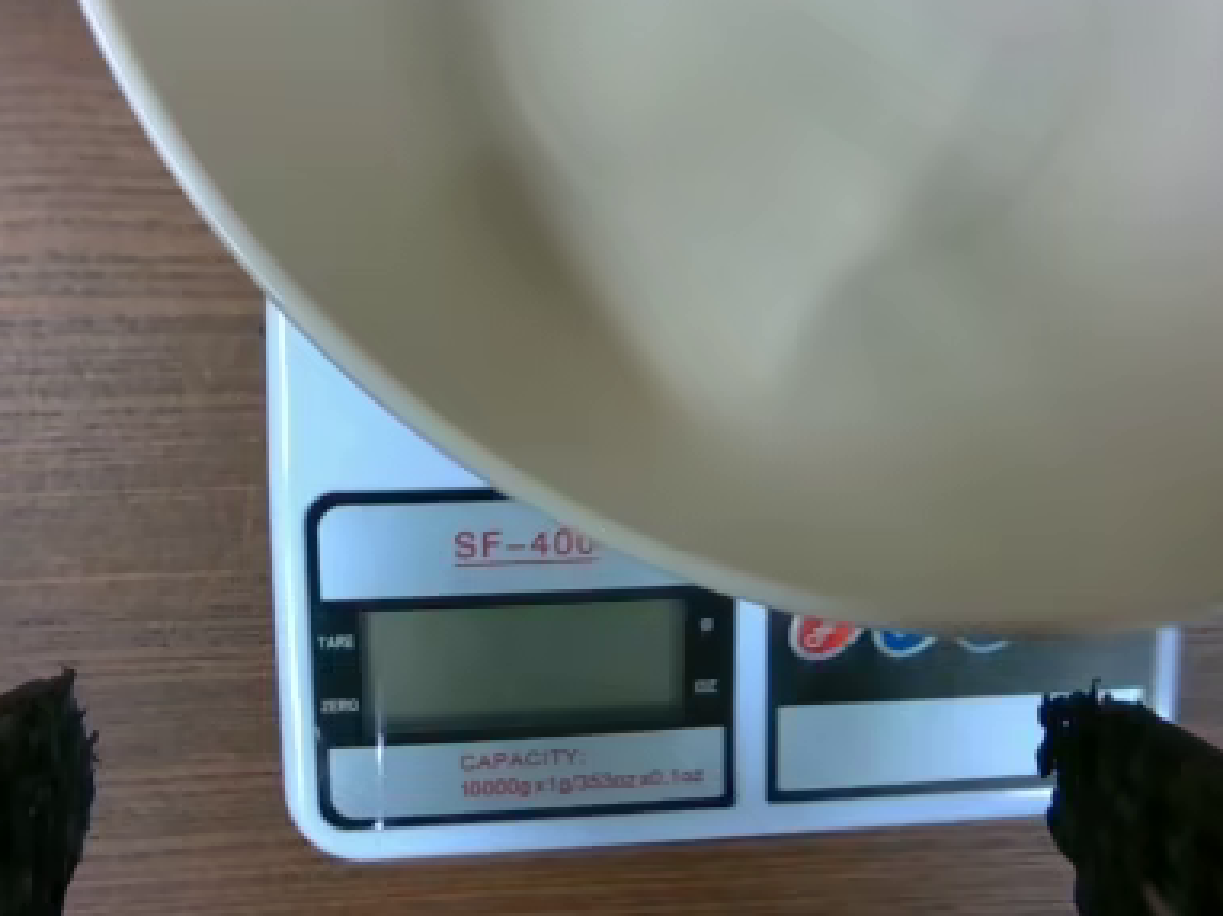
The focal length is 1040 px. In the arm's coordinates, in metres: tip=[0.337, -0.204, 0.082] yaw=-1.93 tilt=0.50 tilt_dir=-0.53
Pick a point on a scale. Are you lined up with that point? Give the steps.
Scale: pixel (545, 703)
Going straight down, the gripper lands at: (549, 610)
Error right in the image ≈ -0.001 m
Error up in the image ≈ -0.015 m
Image right, in the arm's axes = (cos(yaw), sin(yaw)) = (cos(-1.93), sin(-1.93)) = (-0.352, -0.936)
Image up, in the arm's axes = (-sin(yaw), cos(yaw)) = (0.936, -0.352)
Move = error right × image right + error up × image up = -0.001 × (-0.352, -0.936) + (-0.015) × (0.936, -0.352) = (-0.014, 0.006) m
Target = tip + move = (0.337, -0.204) + (-0.014, 0.006) = (0.323, -0.198) m
Distance to move = √((-0.014)² + 0.006²) = 0.015 m
Lined up (within 0.02 m)? 0.015 < 0.02, so yes
